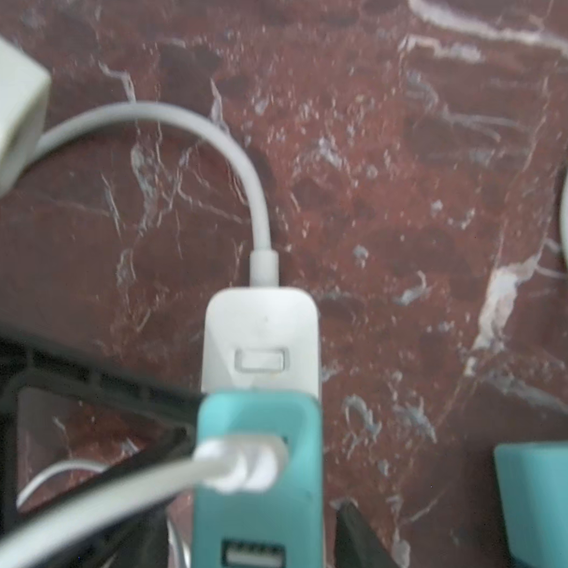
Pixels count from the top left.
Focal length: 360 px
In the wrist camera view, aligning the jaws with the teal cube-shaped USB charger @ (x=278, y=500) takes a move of 0.006 meters to the right and 0.016 meters up.
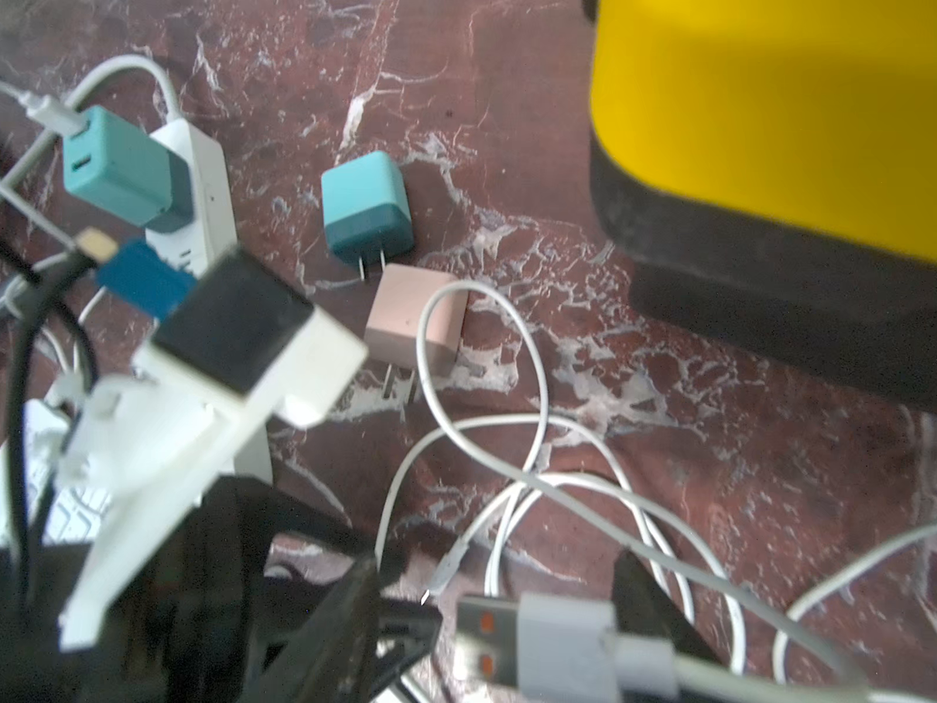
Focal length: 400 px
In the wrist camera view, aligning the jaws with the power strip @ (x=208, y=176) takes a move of 0.180 meters to the left and 0.066 meters up.
